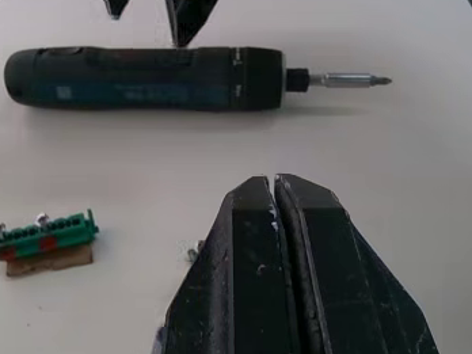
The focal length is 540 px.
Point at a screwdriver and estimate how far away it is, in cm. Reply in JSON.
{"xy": [151, 77], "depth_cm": 31.9}
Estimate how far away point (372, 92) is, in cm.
33.9
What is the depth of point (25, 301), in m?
0.24
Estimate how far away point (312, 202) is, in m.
0.08
